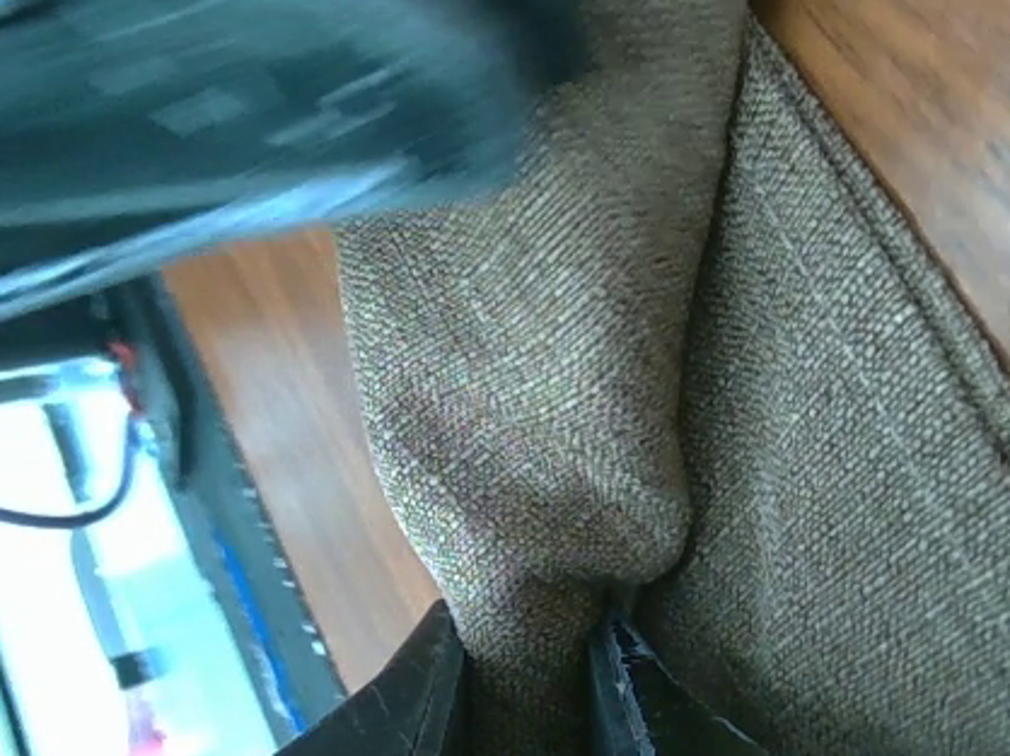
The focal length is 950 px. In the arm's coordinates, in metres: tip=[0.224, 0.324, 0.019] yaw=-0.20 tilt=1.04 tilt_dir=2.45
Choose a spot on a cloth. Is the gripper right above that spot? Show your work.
Cloth: pixel (660, 368)
Where the gripper would land: (590, 597)
Offset right in the image ~ 0.024 m
Offset up in the image ~ 0.047 m
Image right, in the arm's axes = (cos(yaw), sin(yaw)) = (cos(-0.20), sin(-0.20)) = (0.980, -0.199)
Image up, in the arm's axes = (-sin(yaw), cos(yaw)) = (0.199, 0.980)
Move = offset right * image right + offset up * image up = 0.024 * (0.980, -0.199) + 0.047 * (0.199, 0.980) = (0.033, 0.041) m
Target = tip + move = (0.224, 0.324) + (0.033, 0.041) = (0.257, 0.365) m
Distance to move = sqrt(0.033**2 + 0.041**2) = 0.053 m
Lined up (within 0.02 m)? 0.053 >= 0.02, so no
